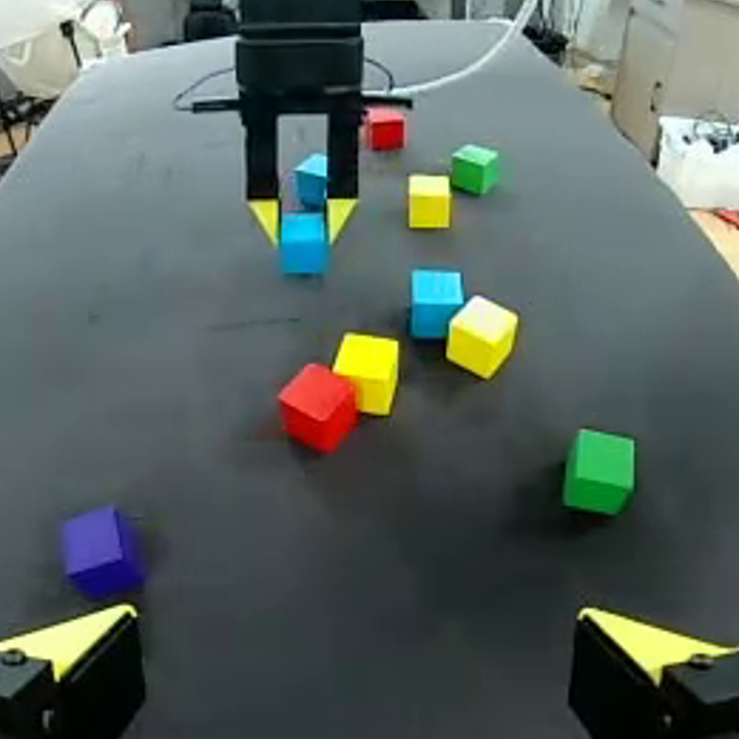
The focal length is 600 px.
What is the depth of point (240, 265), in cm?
42.6
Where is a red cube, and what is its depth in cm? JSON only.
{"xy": [316, 402], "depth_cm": 30.5}
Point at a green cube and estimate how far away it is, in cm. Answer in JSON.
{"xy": [601, 464], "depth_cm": 27.4}
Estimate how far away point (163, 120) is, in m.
0.61
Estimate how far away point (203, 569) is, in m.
0.28
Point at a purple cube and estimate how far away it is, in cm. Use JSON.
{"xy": [103, 564], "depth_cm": 25.1}
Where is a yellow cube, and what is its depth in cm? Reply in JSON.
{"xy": [481, 336], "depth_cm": 32.9}
